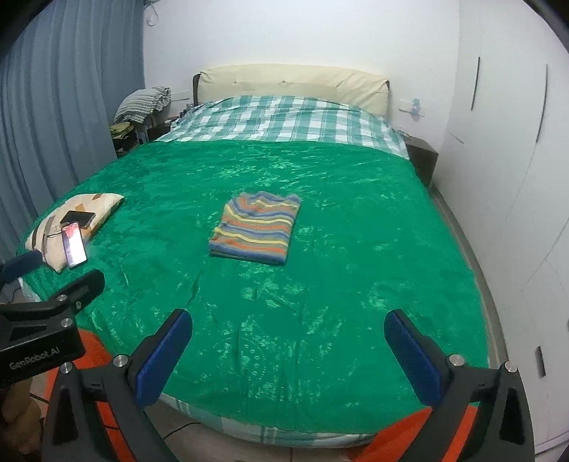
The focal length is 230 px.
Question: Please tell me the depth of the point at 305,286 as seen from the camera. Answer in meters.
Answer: 0.474 meters

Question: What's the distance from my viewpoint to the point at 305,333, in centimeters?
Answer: 39.2 centimeters

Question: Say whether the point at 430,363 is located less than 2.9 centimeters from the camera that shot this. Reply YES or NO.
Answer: NO

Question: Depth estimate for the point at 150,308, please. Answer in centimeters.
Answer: 40.7 centimeters

